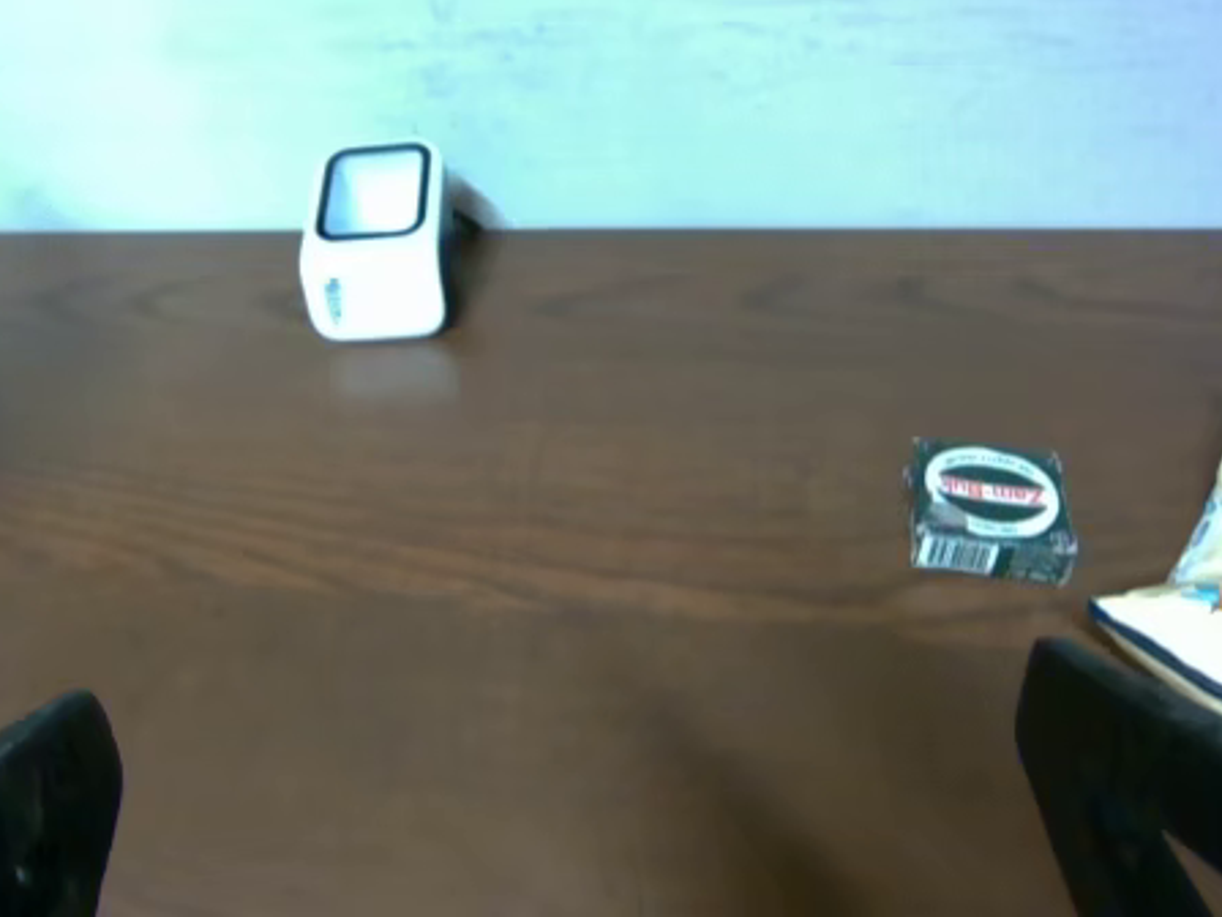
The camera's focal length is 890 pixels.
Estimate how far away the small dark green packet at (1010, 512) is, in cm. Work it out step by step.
Real size ~ 6.4 cm
Opposite edges: (911, 502), (1068, 519)
Size in pixels = sqrt((1068 - 911)**2 + (519 - 502)**2) = 158 px
Distance from the camera = focal length * real size / size in pixels = 890 * 6.4 / 158 = 36.1 cm
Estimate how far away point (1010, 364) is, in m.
0.493
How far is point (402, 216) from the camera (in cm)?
54.4
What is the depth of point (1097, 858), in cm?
8.3
